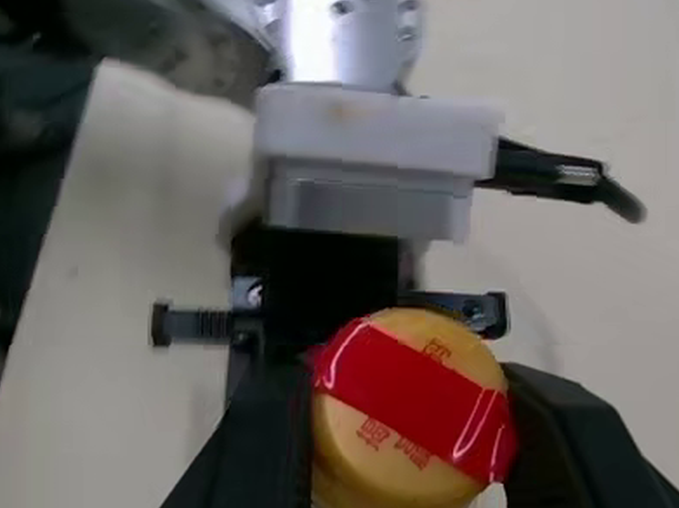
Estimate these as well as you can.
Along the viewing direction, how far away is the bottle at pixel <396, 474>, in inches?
3.2 inches
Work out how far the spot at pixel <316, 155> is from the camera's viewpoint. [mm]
130 millimetres
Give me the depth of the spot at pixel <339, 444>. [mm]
83 millimetres
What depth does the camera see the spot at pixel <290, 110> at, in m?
0.129 metres
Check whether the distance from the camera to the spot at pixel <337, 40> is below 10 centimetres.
nope
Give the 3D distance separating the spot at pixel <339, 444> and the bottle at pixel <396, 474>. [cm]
0.8 centimetres
